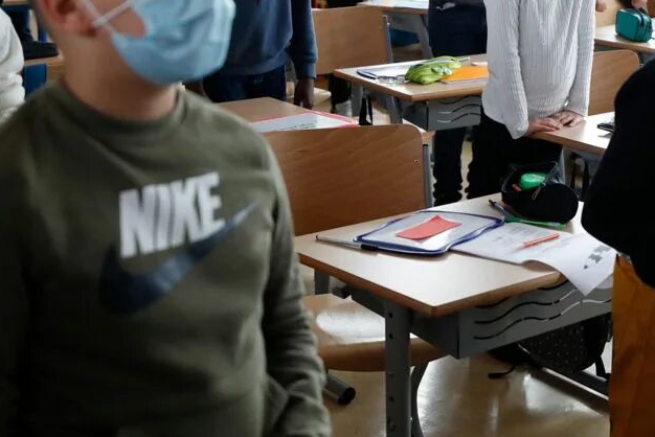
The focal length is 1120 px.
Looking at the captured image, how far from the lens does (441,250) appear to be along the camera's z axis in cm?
231

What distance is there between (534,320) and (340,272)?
1.32 ft

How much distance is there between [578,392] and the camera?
3.19 m

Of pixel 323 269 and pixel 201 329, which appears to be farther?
pixel 323 269

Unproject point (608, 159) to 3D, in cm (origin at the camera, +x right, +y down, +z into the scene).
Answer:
(47, -10, 184)

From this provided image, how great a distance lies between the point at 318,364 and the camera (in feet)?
3.99

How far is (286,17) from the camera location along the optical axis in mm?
3613

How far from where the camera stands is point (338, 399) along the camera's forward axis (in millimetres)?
3144

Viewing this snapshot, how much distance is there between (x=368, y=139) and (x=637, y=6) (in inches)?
111

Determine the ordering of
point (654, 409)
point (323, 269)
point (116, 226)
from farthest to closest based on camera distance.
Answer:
point (323, 269), point (654, 409), point (116, 226)

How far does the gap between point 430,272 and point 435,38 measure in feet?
8.61

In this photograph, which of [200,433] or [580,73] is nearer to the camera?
[200,433]

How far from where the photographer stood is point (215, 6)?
104cm

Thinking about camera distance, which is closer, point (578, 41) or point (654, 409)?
point (654, 409)

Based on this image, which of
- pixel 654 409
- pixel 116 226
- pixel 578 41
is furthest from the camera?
pixel 578 41

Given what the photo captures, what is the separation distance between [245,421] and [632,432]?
1062 mm

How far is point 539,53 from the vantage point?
324 centimetres

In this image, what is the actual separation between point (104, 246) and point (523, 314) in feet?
4.56

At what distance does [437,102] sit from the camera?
3872 millimetres

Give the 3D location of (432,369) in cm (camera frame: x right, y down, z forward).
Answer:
(32, 45, 336)

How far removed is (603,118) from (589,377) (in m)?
0.83

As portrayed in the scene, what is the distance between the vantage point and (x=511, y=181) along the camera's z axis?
2.58 metres

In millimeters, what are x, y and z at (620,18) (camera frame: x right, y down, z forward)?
(1288, -879, 4822)
